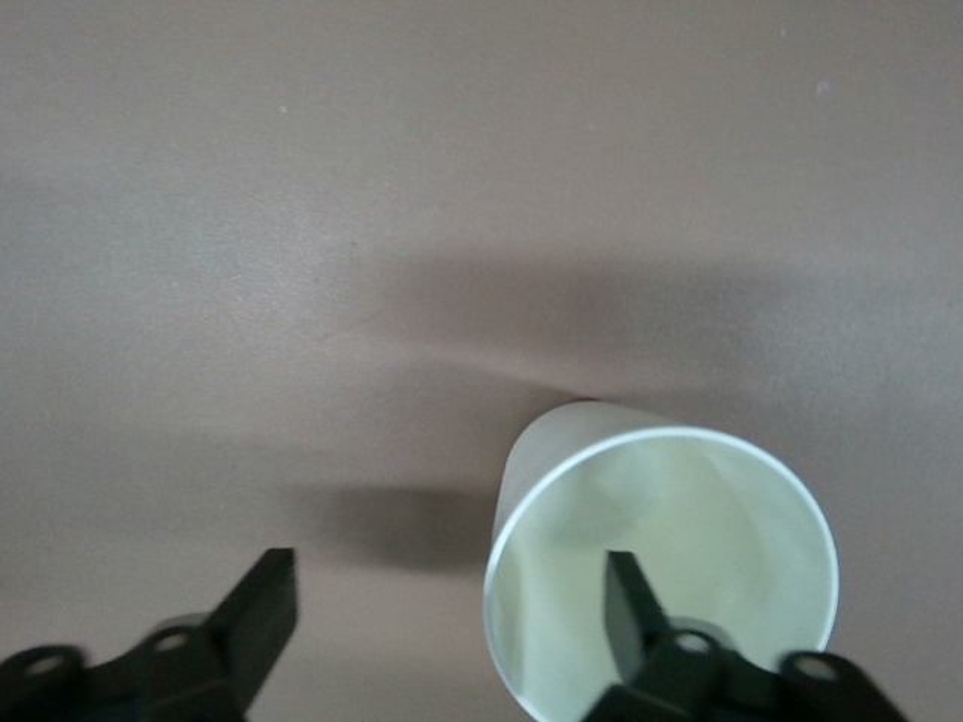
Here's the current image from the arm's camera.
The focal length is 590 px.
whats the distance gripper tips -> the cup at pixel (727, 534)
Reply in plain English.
It measures 8.0 cm.
